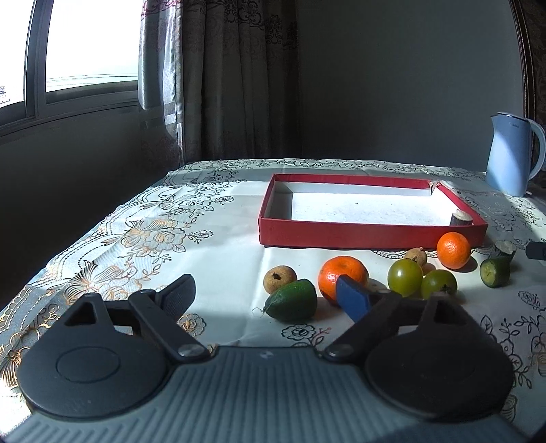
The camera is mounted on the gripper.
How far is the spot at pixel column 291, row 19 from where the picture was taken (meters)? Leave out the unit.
1.135
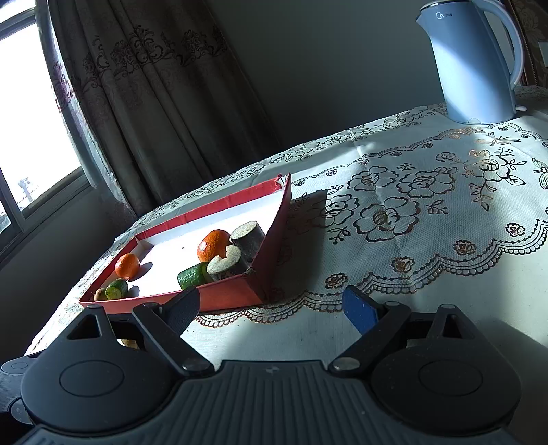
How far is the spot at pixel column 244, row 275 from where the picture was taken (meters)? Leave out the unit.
0.187
